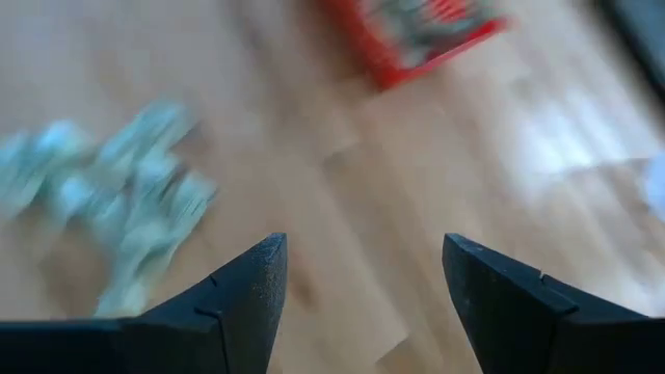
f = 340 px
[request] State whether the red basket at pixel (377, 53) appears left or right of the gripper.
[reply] Right.
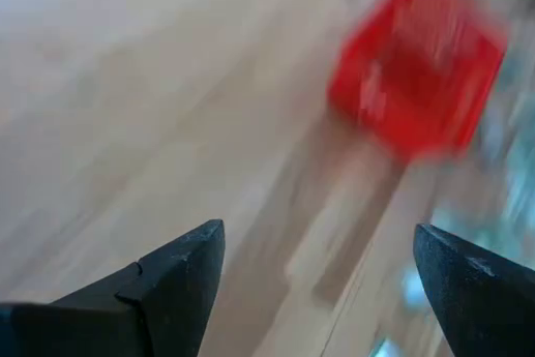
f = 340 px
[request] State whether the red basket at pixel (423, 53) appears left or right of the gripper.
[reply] Right.
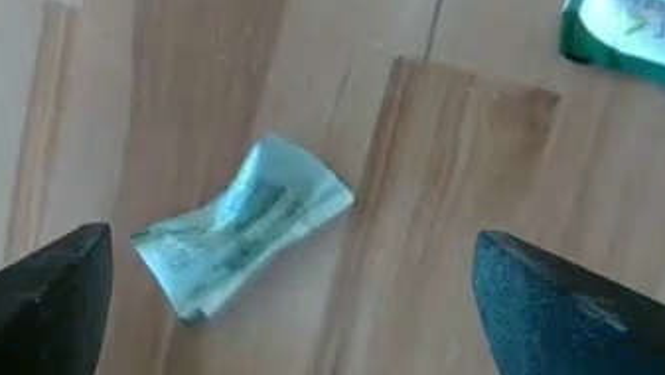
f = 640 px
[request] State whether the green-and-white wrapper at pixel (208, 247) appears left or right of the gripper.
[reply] Left.
